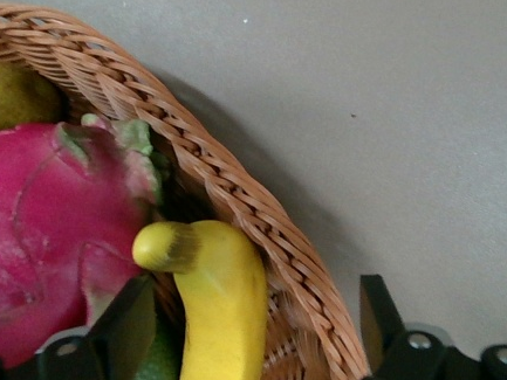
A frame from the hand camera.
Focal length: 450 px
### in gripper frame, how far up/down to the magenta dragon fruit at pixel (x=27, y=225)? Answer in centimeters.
Move 2.2 cm up.

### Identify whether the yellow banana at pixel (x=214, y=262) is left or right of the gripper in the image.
Left, as far as I can tell.

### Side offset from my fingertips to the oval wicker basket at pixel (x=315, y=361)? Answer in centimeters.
I'd say 2.4 cm to the right.

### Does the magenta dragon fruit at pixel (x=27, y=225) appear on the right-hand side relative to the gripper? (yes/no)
no

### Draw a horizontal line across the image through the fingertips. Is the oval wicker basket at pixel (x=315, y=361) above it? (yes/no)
No.

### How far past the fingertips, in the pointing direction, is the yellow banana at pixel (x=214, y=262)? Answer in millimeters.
About 23 mm, forward only.

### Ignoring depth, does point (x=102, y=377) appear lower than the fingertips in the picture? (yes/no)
Yes.

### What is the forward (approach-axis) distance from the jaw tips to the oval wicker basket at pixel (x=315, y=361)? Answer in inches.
1.3 in more.

